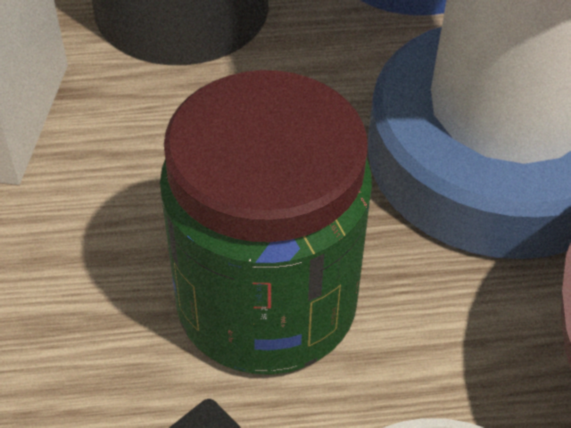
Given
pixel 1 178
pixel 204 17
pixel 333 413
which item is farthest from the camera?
pixel 204 17

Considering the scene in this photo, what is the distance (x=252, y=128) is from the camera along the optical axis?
1.029 feet

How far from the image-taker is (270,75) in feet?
1.08

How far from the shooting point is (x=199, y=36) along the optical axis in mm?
459

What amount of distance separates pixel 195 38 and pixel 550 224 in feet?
0.61

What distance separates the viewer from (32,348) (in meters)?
0.37

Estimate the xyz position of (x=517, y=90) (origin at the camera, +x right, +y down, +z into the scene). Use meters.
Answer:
(0.085, -0.045, 0.359)

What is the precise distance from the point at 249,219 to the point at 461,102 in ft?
0.41

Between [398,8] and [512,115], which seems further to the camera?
[398,8]

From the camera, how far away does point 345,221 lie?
31.3cm

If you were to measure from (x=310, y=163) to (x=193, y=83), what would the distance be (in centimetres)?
17.3

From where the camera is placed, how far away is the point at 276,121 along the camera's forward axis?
0.32m

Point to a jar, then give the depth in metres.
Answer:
[266, 218], 0.293 metres

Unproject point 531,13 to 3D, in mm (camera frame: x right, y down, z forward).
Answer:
(83, -68, 332)

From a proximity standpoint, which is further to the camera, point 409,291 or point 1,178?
point 1,178

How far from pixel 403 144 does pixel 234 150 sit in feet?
0.35

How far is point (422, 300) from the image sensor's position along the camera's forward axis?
0.39 m

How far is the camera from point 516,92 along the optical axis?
0.36 meters
